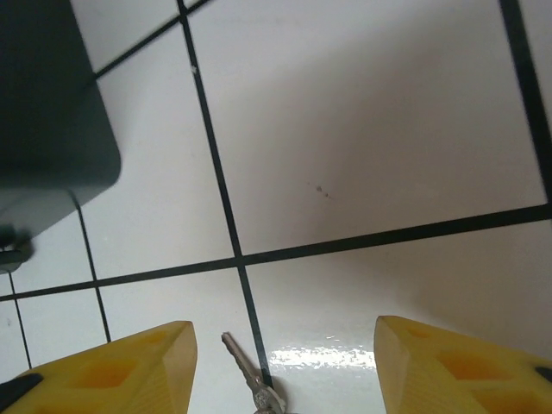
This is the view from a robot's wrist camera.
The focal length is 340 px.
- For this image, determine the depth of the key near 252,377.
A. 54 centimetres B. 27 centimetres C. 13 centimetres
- C.
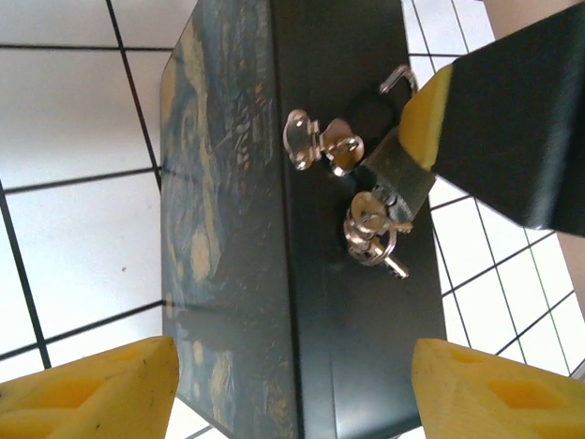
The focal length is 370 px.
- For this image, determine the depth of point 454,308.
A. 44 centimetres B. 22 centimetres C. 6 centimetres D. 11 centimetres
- A.
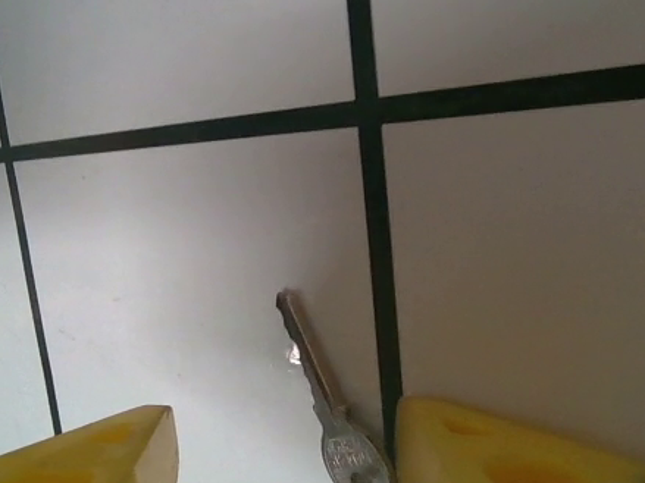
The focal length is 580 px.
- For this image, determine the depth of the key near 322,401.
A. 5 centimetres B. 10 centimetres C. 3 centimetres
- B.
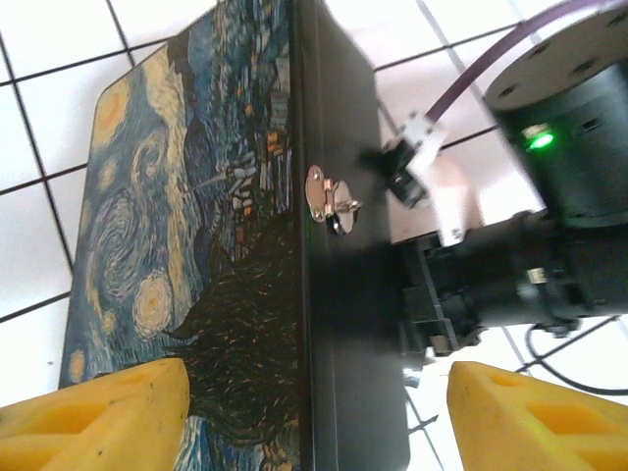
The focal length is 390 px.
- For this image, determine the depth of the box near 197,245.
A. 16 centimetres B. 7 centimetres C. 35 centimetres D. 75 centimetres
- A.
